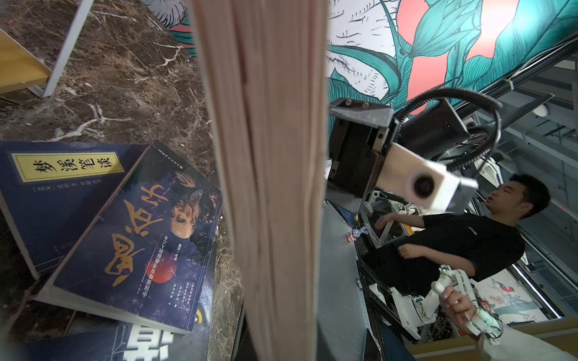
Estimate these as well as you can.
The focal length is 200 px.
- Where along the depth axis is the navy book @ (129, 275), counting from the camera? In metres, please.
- About 0.207 metres
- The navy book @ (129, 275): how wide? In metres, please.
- About 0.148 metres
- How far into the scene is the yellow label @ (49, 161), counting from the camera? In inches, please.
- About 8.6 inches
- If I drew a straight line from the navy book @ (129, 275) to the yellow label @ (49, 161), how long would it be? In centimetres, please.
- About 14.6 centimetres
